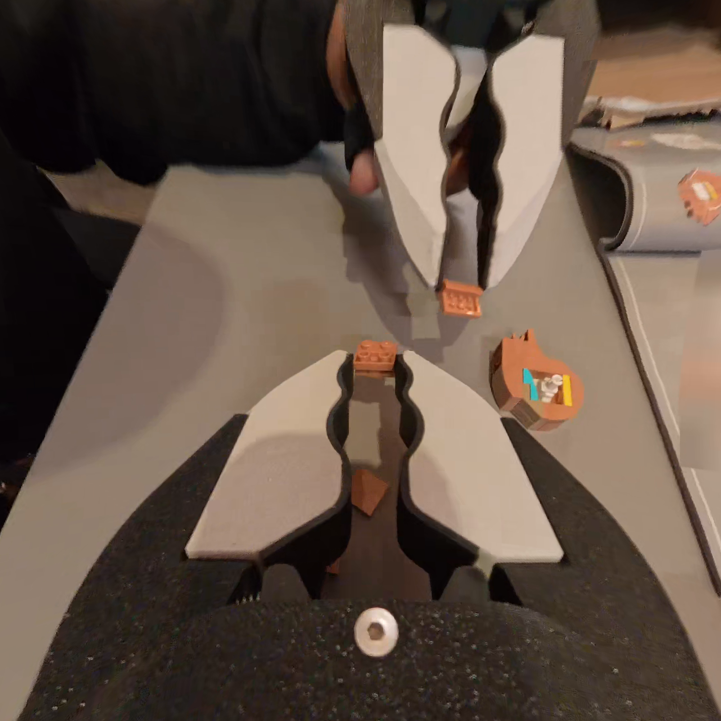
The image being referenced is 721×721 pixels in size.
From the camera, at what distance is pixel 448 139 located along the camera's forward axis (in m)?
0.183

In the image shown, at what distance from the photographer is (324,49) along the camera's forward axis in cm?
21.8

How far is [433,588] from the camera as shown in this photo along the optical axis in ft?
0.451

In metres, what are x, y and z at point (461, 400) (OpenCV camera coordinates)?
(0.029, 0.011, 0.100)

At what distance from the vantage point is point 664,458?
16.1 cm

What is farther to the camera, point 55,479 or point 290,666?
point 55,479

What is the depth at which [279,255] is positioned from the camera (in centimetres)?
24.1

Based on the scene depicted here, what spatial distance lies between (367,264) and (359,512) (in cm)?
14.9

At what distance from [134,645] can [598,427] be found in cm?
19.1

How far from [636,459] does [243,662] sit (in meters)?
0.186

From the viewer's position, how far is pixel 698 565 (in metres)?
0.138

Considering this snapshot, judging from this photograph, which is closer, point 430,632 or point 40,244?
point 430,632

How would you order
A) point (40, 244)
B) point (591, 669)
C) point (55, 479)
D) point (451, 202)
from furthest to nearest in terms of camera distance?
point (451, 202)
point (40, 244)
point (55, 479)
point (591, 669)

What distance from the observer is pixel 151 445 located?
17.8cm

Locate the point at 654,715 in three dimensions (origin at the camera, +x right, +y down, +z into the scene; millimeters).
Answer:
(35, 42, 39)

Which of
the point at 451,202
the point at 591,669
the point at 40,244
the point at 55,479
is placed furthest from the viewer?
the point at 451,202

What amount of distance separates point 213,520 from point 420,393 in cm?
6.0

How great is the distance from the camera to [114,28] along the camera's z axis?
247 millimetres

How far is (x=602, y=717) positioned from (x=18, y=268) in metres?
0.273

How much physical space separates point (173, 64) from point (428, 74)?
205mm

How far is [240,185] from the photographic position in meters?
0.281

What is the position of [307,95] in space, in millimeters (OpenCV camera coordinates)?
(-33, -170, 247)

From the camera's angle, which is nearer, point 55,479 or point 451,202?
point 55,479
